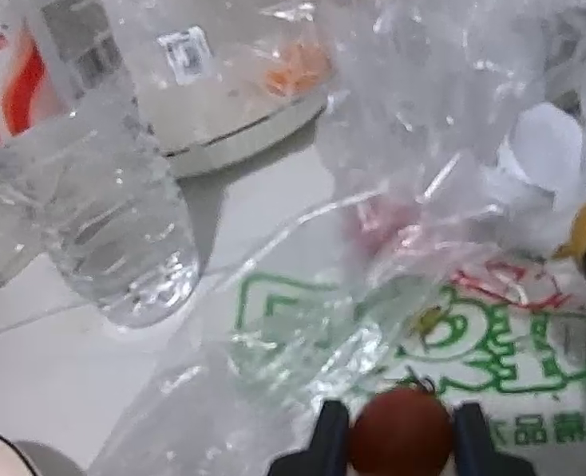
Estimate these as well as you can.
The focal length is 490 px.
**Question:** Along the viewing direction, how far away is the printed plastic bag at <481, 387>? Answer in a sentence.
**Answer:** It's 0.15 m away.

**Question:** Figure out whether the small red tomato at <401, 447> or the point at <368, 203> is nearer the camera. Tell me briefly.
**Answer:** Should be the small red tomato at <401, 447>.

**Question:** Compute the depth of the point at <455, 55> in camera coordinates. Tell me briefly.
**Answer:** 0.16 m, roughly.

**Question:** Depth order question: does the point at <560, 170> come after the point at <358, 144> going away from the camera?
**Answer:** no

